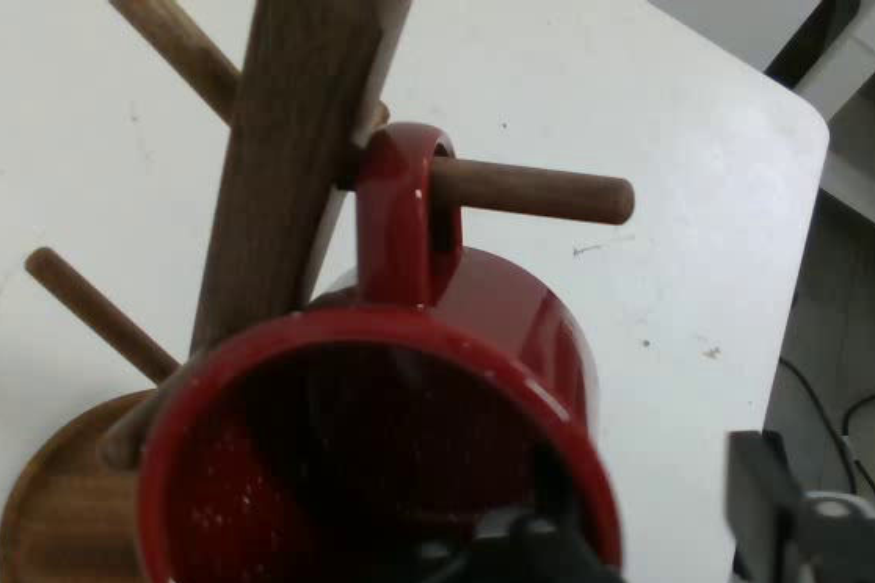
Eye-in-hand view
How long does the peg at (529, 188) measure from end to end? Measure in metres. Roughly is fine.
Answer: 0.04 metres
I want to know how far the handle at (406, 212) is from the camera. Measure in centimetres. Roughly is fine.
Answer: 18 centimetres
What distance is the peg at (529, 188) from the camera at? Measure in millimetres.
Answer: 192 millimetres
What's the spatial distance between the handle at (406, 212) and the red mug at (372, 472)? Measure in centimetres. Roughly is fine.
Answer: 9 centimetres
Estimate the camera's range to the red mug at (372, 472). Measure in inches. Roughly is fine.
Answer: 10 inches
